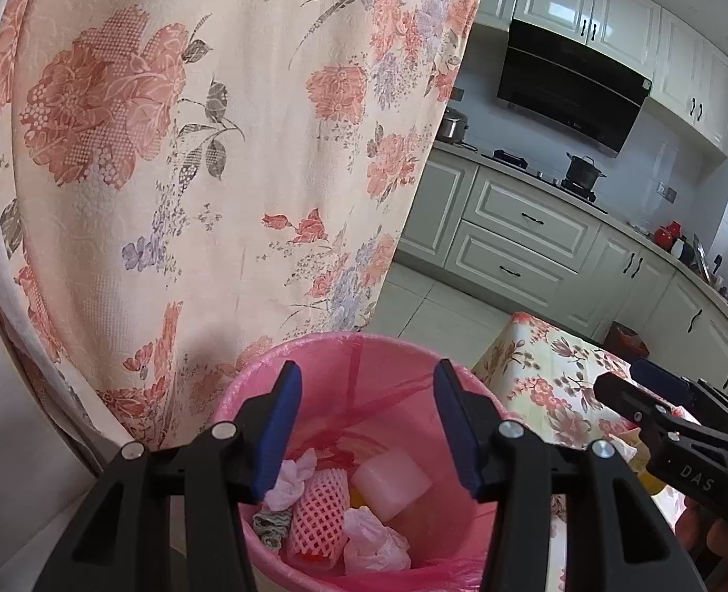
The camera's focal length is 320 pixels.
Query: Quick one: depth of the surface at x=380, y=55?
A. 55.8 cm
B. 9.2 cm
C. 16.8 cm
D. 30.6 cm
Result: D
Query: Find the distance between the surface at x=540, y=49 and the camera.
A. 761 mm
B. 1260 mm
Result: B
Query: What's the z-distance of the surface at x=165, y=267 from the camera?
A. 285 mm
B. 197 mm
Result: B
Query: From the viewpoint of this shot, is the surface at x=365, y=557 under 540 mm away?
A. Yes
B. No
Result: A
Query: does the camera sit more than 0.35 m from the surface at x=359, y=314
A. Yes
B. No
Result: A
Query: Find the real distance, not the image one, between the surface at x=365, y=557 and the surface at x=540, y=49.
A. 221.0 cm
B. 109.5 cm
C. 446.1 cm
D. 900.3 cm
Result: A
